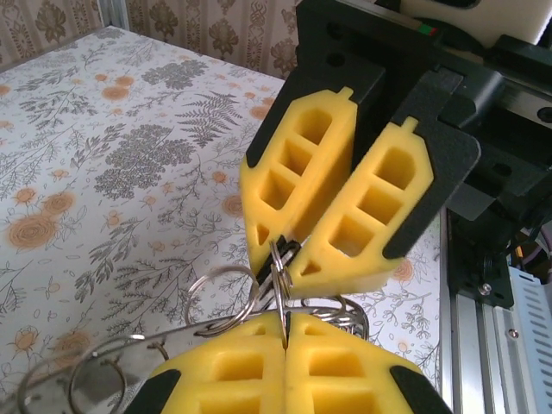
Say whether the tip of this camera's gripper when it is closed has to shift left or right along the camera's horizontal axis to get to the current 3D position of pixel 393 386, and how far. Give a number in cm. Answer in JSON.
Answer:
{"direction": "right", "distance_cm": 1.8}

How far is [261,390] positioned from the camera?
0.06 m

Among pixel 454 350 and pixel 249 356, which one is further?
pixel 454 350

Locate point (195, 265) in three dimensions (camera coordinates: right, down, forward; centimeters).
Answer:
(-8.7, 6.0, 35.1)

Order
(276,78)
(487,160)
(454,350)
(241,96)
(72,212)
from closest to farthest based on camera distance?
(487,160), (454,350), (72,212), (241,96), (276,78)

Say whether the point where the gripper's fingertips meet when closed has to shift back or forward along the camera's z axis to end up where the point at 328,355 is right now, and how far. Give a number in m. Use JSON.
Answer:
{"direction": "back", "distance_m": 0.022}

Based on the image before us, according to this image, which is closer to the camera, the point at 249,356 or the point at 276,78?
the point at 249,356

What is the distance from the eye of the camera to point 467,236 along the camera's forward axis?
1.375 ft

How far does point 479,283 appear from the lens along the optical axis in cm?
38.3

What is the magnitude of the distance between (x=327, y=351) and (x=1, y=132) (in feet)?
1.77

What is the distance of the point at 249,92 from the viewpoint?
60.5 centimetres

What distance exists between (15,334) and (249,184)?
0.965ft

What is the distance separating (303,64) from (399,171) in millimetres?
49

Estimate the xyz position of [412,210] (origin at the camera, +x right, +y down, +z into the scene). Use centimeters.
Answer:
(3.7, 0.1, 9.3)

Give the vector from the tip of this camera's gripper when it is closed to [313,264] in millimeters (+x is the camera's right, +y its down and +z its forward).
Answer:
(9, -17, 7)

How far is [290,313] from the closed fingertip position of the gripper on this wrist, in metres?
0.008

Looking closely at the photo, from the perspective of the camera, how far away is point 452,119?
0.09 m

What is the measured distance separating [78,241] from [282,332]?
342 millimetres

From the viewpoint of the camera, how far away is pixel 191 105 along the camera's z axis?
1.800ft

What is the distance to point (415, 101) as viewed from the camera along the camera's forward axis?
0.321 feet

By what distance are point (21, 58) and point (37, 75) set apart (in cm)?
10.0

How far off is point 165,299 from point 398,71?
291mm

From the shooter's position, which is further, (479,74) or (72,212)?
(72,212)

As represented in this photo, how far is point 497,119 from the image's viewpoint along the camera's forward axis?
0.369ft

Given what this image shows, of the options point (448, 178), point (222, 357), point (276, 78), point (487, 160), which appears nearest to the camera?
point (222, 357)

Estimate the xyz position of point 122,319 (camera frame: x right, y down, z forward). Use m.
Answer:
(-0.142, 0.101, 0.302)

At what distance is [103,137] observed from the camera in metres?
0.46
